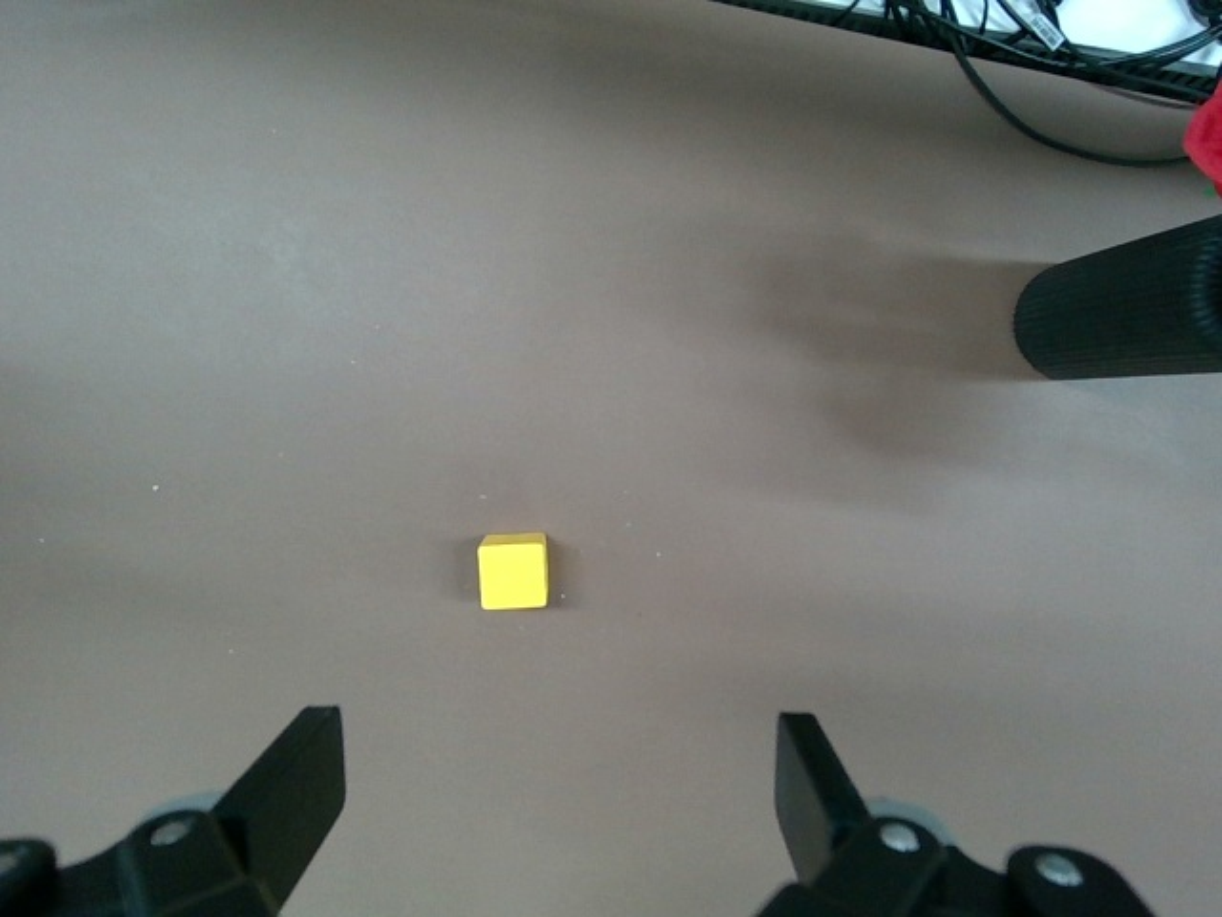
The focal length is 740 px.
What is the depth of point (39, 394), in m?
0.589
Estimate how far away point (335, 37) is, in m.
0.574
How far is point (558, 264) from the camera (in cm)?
59.3
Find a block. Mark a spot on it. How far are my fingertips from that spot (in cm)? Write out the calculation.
Where the fingertips would meet: at (567, 730), depth ≈ 16.4 cm
Block: at (510, 558), depth ≈ 55.8 cm
Ahead = object depth - fingertip depth = 55.8 - 16.4 = 39.4 cm
Right of the fingertips ≈ -6.8 cm
Down from the fingertips ≈ 1.4 cm
Straight-line distance = sqrt(ahead^2 + right^2 + down^2) = sqrt(39.4^2 + (-6.8)^2 + 1.4^2) = 40.0 cm
